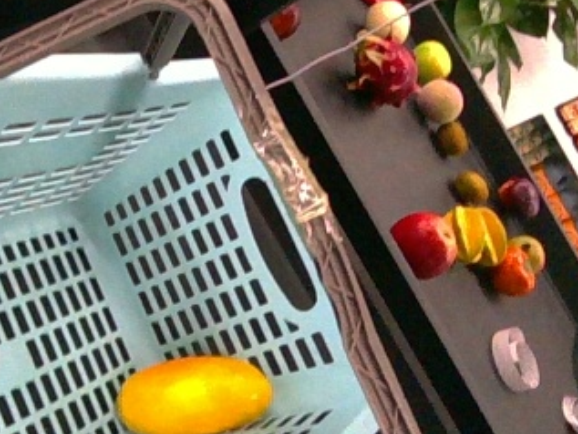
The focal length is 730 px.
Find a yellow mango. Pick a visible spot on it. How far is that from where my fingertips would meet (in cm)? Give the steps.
Where the fingertips would meet: at (288, 317), depth ≈ 10.2 cm
Yellow mango: at (194, 400), depth ≈ 55.9 cm
Ahead = object depth - fingertip depth = 55.9 - 10.2 = 45.7 cm
Right of the fingertips ≈ -2.6 cm
Down from the fingertips ≈ 14.7 cm
Total distance = √(ahead² + right² + down²) = √(45.7² + (-2.6)² + 14.7²) = 48.1 cm
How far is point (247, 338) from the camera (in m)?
0.60
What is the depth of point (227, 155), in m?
0.57
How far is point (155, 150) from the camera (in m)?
0.61
